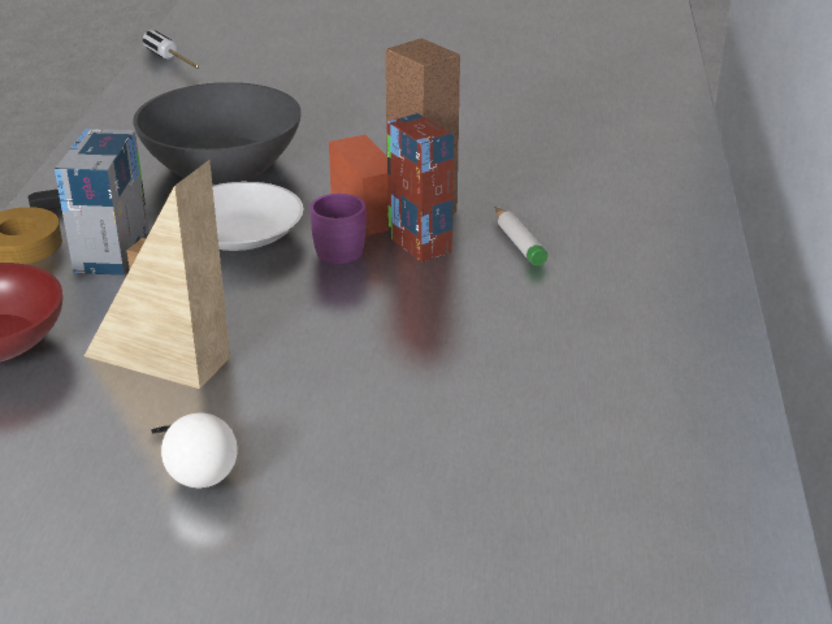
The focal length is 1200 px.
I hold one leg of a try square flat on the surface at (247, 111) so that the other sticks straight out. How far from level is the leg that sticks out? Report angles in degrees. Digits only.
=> 33
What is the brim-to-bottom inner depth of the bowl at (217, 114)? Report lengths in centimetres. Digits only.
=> 4.6
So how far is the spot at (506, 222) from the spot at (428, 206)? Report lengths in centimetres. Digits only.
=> 9.1
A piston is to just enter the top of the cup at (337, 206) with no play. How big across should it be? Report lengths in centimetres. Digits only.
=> 4.1
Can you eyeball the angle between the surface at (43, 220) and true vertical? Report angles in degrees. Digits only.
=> 89
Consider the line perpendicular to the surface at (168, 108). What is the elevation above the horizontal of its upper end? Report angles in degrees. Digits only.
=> 24
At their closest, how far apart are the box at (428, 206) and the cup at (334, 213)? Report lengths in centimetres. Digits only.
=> 2.5
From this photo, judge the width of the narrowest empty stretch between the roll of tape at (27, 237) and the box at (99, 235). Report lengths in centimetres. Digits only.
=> 2.6
